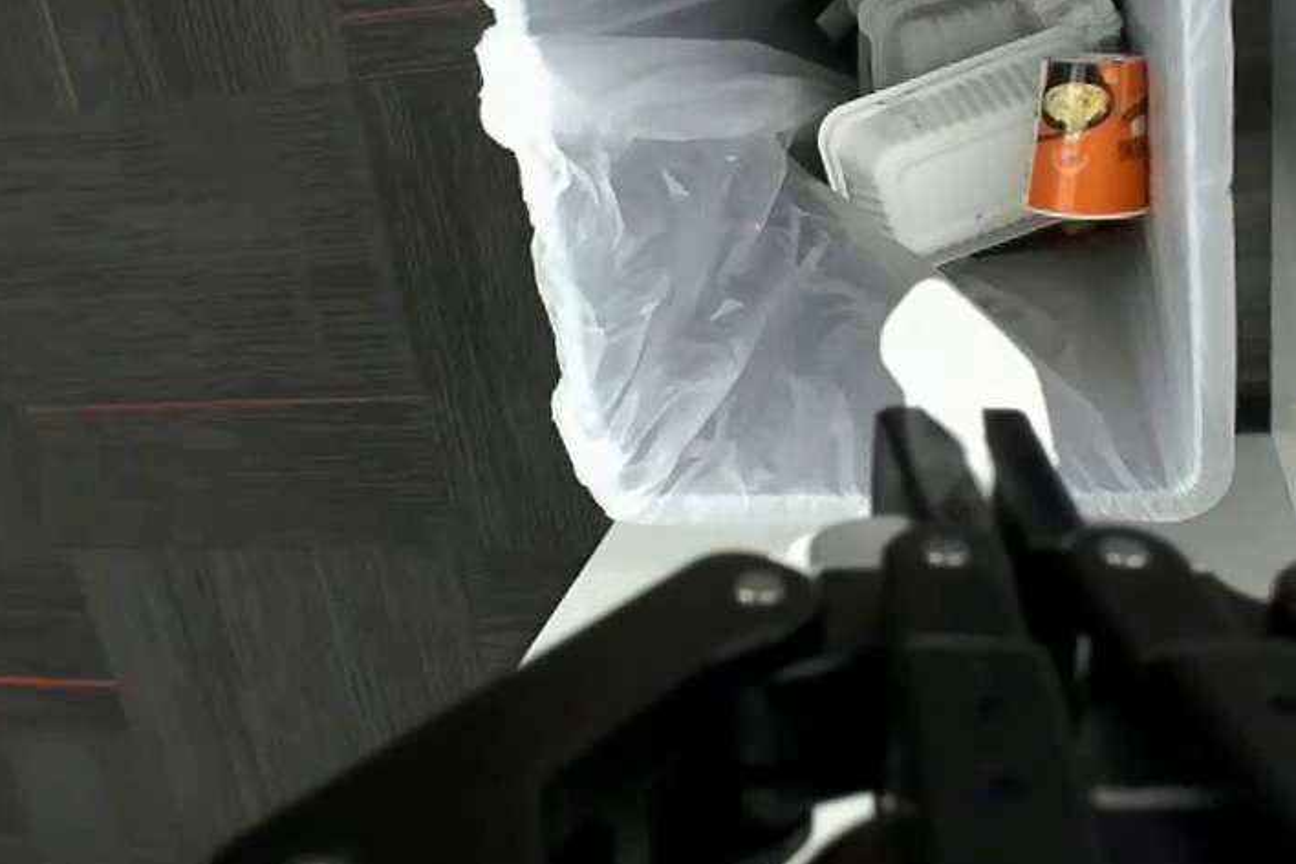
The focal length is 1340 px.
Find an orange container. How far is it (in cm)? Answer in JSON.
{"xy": [1090, 154], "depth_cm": 97.1}
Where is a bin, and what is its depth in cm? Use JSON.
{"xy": [1207, 308], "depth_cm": 69.6}
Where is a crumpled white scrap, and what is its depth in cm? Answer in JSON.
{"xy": [1073, 4], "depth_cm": 107.0}
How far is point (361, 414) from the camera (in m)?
1.810
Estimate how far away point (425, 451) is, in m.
1.806
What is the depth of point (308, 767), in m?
2.099
